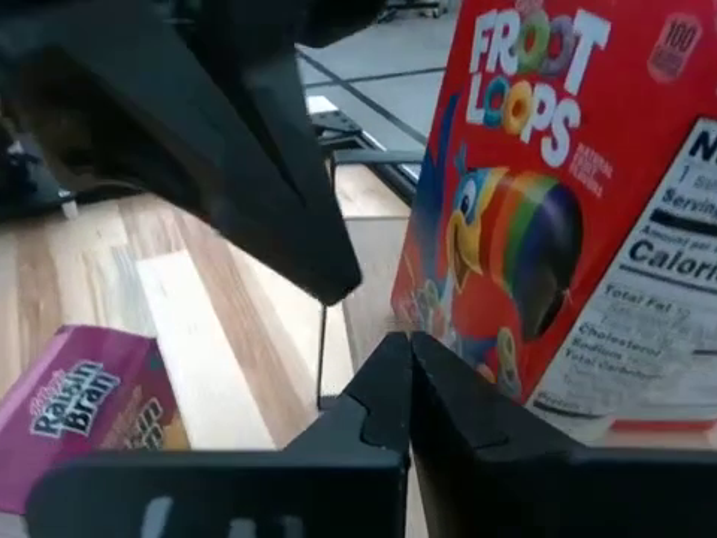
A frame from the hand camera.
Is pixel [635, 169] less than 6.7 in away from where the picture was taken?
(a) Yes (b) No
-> a
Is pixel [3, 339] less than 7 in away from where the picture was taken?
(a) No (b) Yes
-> a
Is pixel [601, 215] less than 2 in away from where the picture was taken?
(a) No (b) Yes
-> a
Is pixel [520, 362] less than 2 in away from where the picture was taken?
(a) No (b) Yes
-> a
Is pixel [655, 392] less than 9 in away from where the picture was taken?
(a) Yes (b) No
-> a
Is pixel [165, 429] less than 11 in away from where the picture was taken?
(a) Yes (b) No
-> a
